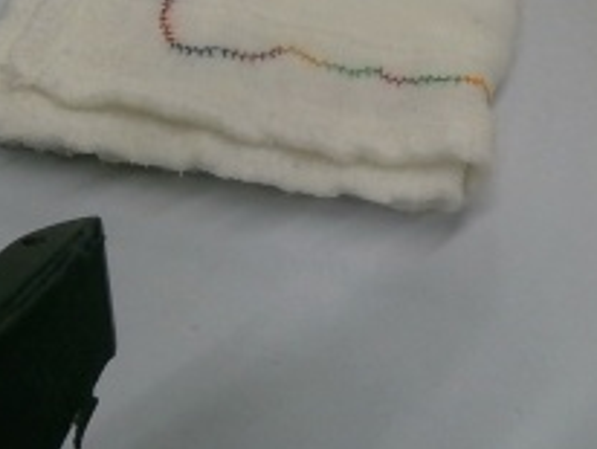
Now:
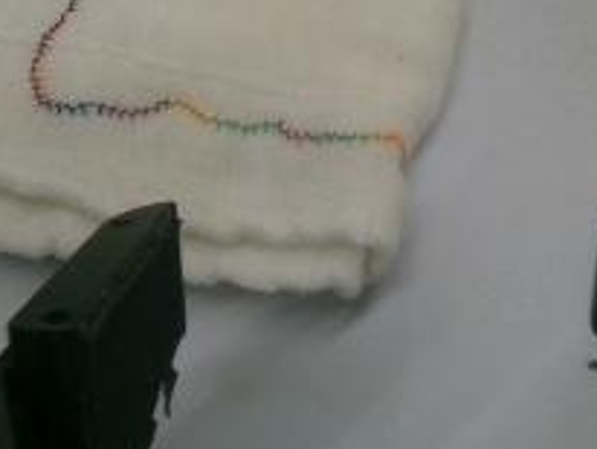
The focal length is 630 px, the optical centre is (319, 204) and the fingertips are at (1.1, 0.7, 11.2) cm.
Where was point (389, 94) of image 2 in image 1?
[471, 48]
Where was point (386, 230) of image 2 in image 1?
[485, 150]
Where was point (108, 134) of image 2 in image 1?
[234, 72]
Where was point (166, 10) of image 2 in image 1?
out of view
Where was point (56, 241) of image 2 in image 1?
[199, 156]
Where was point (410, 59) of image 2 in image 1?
[484, 23]
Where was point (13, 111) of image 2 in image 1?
[148, 51]
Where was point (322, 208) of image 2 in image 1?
[426, 134]
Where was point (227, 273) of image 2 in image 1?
[349, 186]
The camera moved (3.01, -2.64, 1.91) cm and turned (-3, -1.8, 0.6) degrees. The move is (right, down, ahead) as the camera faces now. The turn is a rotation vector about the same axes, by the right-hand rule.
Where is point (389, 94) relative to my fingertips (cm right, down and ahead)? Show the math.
Same point in image 1: (471, 48)
Lens distortion: small
Without the rotation = (471, 48) rotated by (3, 1.8, -0.6) degrees = (493, 9)
Shift in x = 493 - 389 = 104 px
Pixels from centre = 493 - 319 = 174 px
Depth = (focal length × move right - pixels from centre × move ahead) / shift = (630 × 3.01 - 174 × 1.91) / 104 = (1896.3 - 332.34) / 104 = 1563.96 / 104 = 15.0 cm
Right of the camera = (x - centre x) × depth / focal length = (389 - 319) × 15.0 / 630 = 1.7 cm
Down from the camera = (y - centre y) × depth / focal length = (94 - 204) × 15.0 / 630 = -2.6 cm
Offset = (right, down, depth) - fingertips = (1.7, -2.6, 15.0) - (1.1, 0.7, 11.2) = (0.6, -3.3, 3.8) cm
Is that point where the fingertips would close? no
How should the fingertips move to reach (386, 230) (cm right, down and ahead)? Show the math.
Same point in image 1: (485, 150)
Lens distortion: small
Without the rotation = (485, 150) rotated by (3, 1.8, -0.6) degrees = (507, 114)
Shift in x = 507 - 386 = 121 px
Pixels from centre = 507 - 319 = 188 px
Depth = (focal length × move right - pixels from centre × move ahead) / shift = (630 × 3.01 - 188 × 1.91) / 121 = (1896.3 - 359.08) / 121 = 1537.22 / 121 = 12.7 cm
Right of the camera = (x - centre x) × depth / focal length = (386 - 319) × 12.7 / 630 = 1.4 cm
Down from the camera = (y - centre y) × depth / focal length = (230 - 204) × 12.7 / 630 = 0.5 cm
Offset = (right, down, depth) - fingertips = (1.4, 0.5, 12.7) - (1.1, 0.7, 11.2) = (0.3, -0.2, 1.5) cm
Is that point where the fingertips would close? maybe
